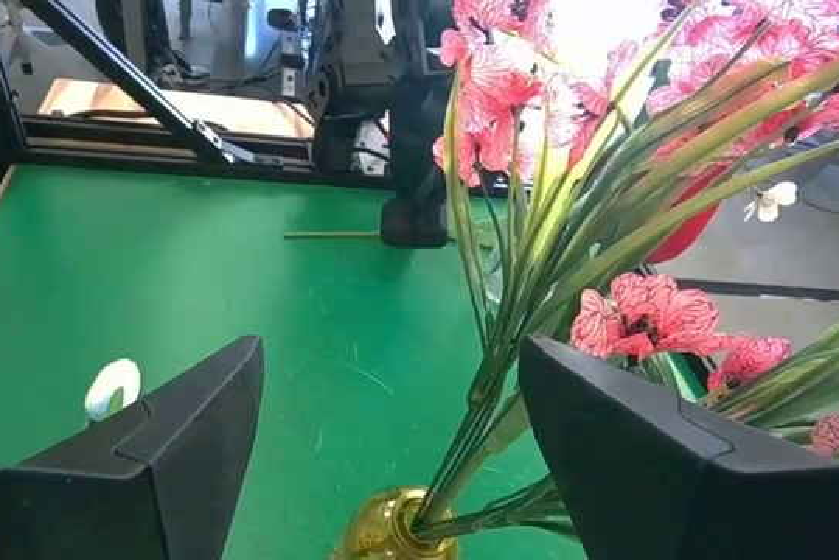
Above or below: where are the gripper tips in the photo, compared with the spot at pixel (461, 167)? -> Below
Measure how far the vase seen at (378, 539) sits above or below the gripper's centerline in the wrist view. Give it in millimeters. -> Down: 172 mm
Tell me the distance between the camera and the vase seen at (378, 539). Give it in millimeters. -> Around 269 mm
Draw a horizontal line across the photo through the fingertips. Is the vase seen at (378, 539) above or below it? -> Below
